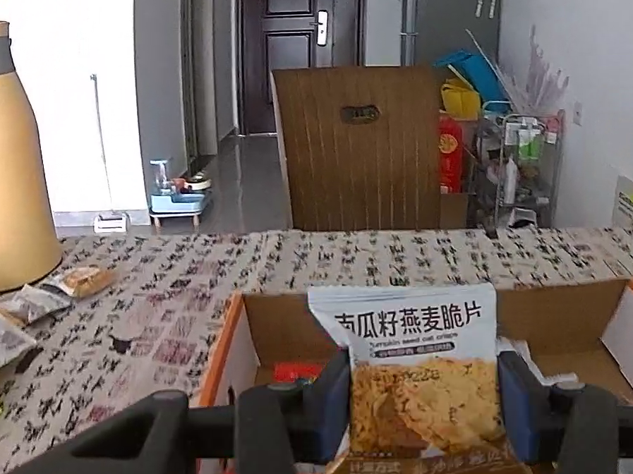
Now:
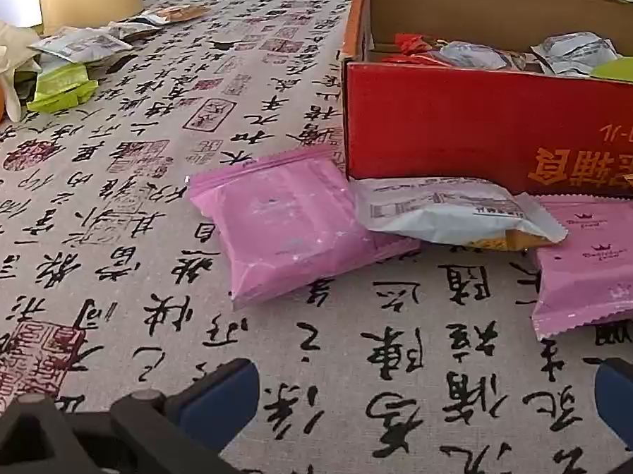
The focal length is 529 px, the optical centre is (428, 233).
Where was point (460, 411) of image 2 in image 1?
out of view
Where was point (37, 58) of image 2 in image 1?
out of view
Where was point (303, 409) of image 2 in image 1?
out of view
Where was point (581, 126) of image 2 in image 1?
out of view
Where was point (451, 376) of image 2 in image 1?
out of view
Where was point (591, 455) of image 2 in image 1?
out of view
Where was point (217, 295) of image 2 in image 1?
out of view
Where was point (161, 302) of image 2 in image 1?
out of view
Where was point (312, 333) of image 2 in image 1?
out of view
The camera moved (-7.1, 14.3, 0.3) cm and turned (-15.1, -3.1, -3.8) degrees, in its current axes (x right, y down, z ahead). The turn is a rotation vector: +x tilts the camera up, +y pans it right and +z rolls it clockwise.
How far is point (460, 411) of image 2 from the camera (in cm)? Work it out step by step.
Match in image 1: out of view, so can't triangulate
Depth ≈ 16.5 cm
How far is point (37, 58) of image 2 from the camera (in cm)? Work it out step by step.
Match in image 1: out of view, so can't triangulate
Depth ≈ 34.4 cm
